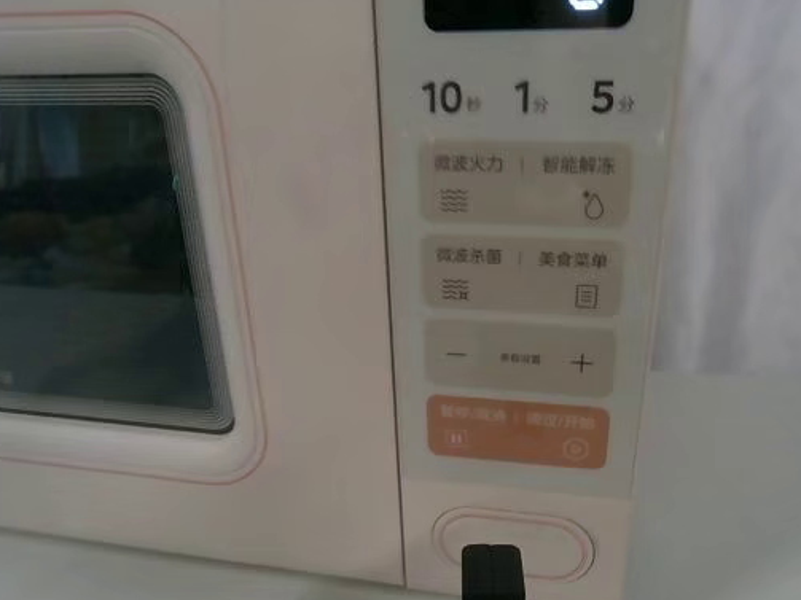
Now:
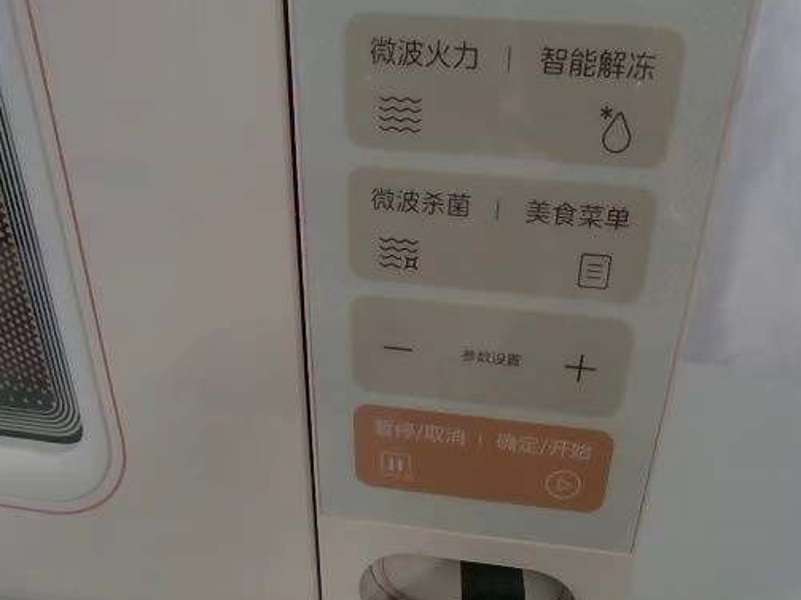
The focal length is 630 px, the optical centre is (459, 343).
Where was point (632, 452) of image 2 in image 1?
[624, 423]
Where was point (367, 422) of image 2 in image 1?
[435, 407]
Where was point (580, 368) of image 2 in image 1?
[581, 363]
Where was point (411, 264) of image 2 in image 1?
[464, 296]
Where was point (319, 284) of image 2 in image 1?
[402, 311]
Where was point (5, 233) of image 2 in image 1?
[191, 285]
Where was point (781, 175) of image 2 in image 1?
[787, 204]
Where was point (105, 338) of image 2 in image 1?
[255, 354]
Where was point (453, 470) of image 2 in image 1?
[497, 440]
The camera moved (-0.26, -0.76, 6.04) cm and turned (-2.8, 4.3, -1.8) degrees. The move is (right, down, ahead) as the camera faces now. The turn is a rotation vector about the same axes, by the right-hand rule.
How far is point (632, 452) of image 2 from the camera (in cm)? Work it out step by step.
Match in image 1: (624, 423)
Lens distortion: small
With the camera's turn undone = (624, 423) rotated by (2.8, -4.3, 1.8) degrees = (572, 395)
Parallax in x = 572 − 632 = -60 px
Pixels from centre = 572 − 459 = 113 px
Depth = (focal length × move right − pixels from centre × move ahead) / parallax = (630 × (-0.26) − 113 × 6.04) / (-60) = (-163.8 − 682.52) / (-60) = -846.32 / (-60) = 14.1 cm
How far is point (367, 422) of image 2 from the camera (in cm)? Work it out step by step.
Match in image 1: (435, 407)
Lens distortion: small
With the camera's turn undone = (435, 407) rotated by (2.8, -4.3, 1.8) degrees = (386, 375)
Parallax in y = 375 − 422 = -47 px
Pixels from centre = 375 − 343 = 32 px
Depth = (focal length × move down − pixels from centre × move ahead) / parallax = (630 × (-0.76) − 32 × 6.04) / (-47) = (-478.8 − 193.28) / (-47) = -672.08 / (-47) = 14.3 cm
